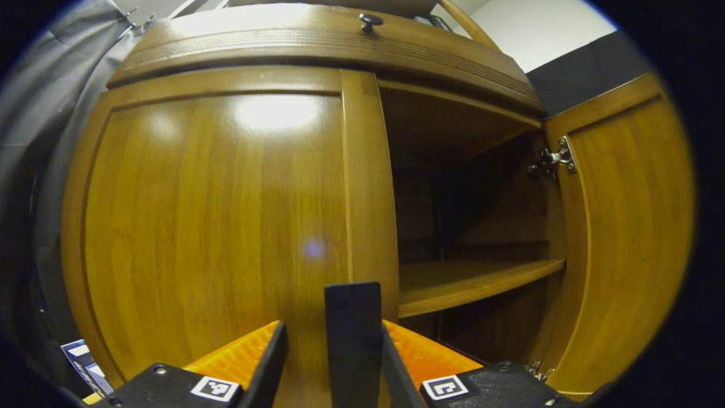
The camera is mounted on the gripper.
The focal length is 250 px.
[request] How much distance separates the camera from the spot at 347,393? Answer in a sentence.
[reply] The spot at 347,393 has a depth from the camera of 11.5 centimetres.
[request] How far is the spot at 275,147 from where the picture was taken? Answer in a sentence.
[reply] The spot at 275,147 appears at a camera distance of 16.3 centimetres.
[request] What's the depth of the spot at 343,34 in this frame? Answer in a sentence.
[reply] In this image, the depth of the spot at 343,34 is roughly 19.9 centimetres.
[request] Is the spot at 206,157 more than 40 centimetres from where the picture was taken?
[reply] no
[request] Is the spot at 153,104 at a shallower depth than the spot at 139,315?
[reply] no
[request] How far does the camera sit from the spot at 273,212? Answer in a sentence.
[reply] In this image, the depth of the spot at 273,212 is roughly 15.5 centimetres.
